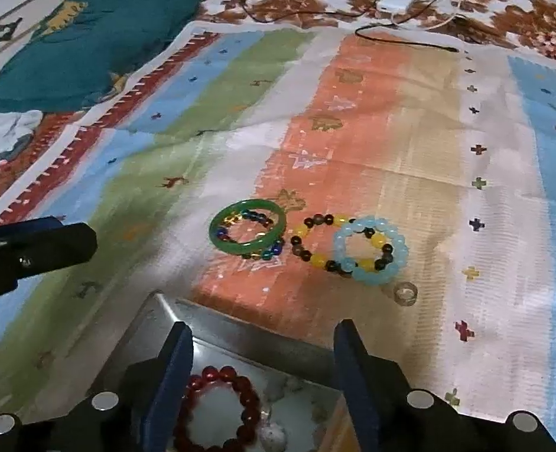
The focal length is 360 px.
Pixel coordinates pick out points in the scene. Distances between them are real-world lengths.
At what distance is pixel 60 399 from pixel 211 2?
985 mm

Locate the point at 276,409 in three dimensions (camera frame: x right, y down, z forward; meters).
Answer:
(0.000, 0.127, 0.229)

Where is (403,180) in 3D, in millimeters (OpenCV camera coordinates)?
(130, -48, 362)

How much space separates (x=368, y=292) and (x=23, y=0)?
1087 millimetres

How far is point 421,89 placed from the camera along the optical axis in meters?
0.481

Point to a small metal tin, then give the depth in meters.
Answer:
(238, 325), 0.215 meters

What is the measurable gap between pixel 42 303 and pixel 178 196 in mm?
190

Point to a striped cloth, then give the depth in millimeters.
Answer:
(554,189), 316 millimeters

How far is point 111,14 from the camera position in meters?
0.719

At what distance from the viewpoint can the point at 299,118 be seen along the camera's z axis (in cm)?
44.7

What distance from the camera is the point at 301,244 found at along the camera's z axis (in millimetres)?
324

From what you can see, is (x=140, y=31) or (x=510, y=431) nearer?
(x=510, y=431)

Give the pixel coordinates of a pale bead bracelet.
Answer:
[291,435]

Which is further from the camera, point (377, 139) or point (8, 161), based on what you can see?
point (8, 161)

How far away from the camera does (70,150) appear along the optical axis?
0.506 m

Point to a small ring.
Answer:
(405, 296)

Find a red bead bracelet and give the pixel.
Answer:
(218, 417)

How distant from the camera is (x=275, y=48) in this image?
0.630 metres

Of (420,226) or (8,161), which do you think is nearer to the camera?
(420,226)

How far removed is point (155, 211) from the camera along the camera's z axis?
381 mm

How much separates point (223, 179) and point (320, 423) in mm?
276

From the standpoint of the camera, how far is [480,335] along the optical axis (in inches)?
9.46
